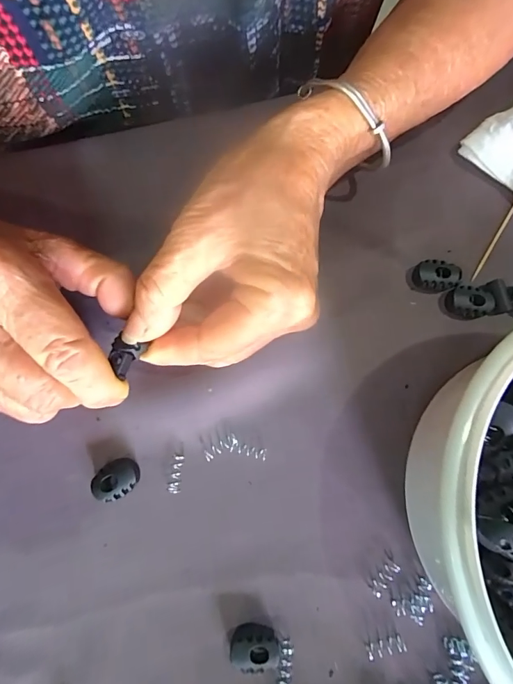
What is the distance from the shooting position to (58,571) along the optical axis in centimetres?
18.6

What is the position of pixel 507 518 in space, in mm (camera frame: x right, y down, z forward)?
(77, 54, 121)

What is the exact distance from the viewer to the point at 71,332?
15.2cm

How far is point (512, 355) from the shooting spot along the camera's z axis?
13.7cm

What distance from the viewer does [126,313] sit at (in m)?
0.18

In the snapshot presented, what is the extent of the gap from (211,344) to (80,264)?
0.235 ft

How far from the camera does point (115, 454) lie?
0.20 metres

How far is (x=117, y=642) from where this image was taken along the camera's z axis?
0.18 m

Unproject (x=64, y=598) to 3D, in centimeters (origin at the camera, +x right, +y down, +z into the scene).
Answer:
(-8.9, 11.9, 18.4)

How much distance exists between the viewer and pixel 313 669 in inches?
7.07

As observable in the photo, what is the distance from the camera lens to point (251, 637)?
176 millimetres

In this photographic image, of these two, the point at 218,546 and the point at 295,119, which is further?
the point at 218,546

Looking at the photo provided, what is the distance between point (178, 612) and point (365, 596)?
8.9 centimetres

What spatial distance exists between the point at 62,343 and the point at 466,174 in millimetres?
240

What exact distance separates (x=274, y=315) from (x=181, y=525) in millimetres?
117

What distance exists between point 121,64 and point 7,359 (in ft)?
0.58

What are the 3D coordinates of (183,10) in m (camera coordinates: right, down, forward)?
(-0.036, -0.163, 0.195)

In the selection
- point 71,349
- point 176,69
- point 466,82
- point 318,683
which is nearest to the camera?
point 71,349

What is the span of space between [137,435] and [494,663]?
6.35 inches

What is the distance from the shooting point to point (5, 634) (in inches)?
7.16

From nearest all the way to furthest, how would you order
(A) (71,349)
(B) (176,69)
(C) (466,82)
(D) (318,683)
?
(A) (71,349) → (D) (318,683) → (C) (466,82) → (B) (176,69)

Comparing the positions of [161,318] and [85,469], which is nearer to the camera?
[161,318]

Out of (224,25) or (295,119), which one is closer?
(295,119)
